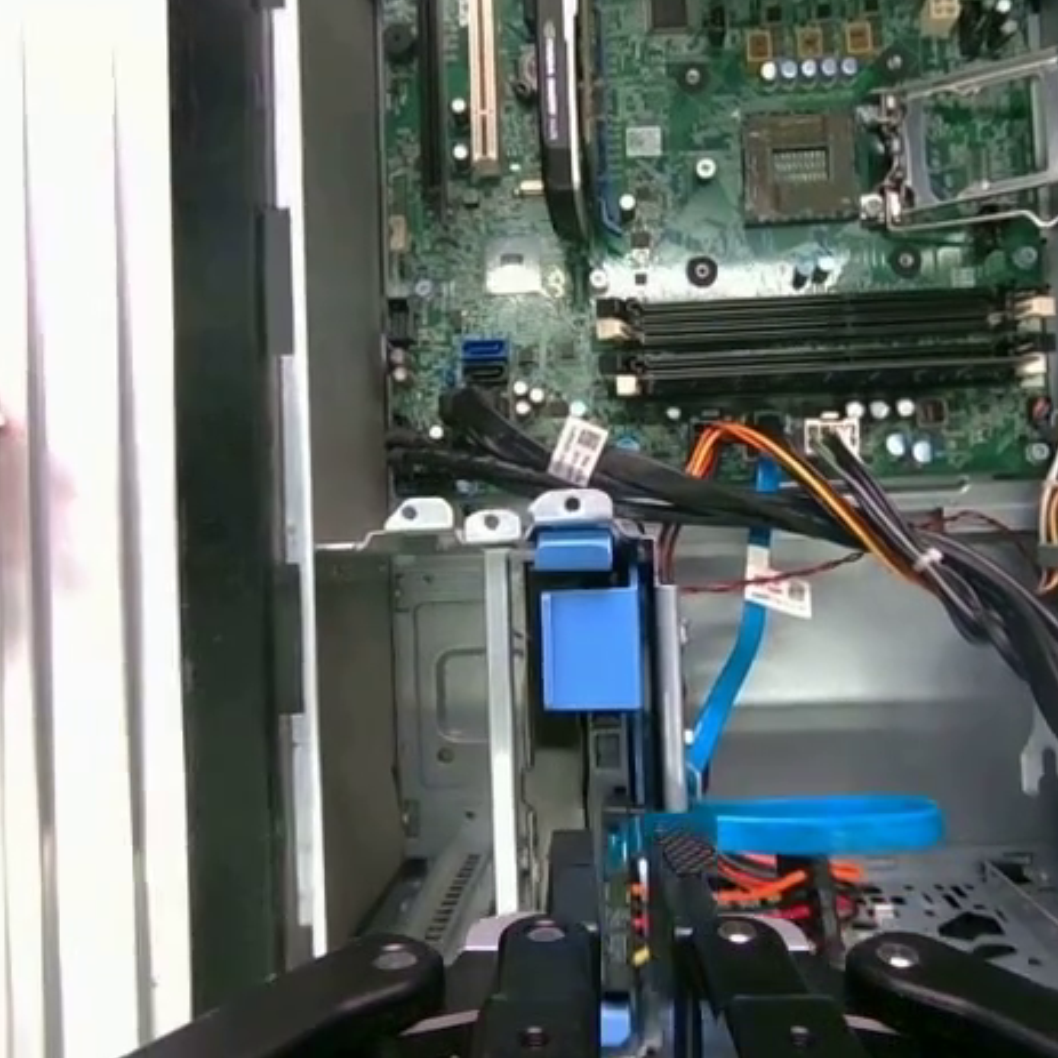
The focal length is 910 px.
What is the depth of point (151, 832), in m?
0.367
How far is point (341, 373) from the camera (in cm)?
28.7
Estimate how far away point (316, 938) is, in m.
0.189
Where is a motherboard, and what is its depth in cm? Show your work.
Position in the image: (650, 243)
Edge pixels: (387, 222), (1034, 222)
Apparent size = 1034 - 387 = 647 px
Physical size: about 23.9 cm
Depth = focal length * physical size / apparent size = 910 * 23.9 / 647 = 33.6 cm
